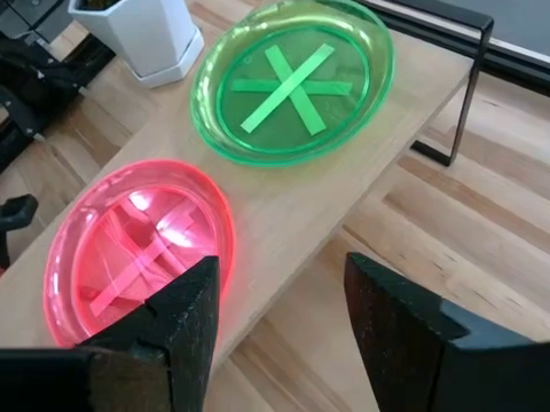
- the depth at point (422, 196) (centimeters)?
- 38.7 cm
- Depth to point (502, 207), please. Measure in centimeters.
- 36.1 cm
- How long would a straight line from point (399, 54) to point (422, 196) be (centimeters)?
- 15.8 cm
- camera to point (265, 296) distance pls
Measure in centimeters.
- 23.7 cm
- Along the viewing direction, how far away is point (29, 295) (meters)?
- 0.290 m
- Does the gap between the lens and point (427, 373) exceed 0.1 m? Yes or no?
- No
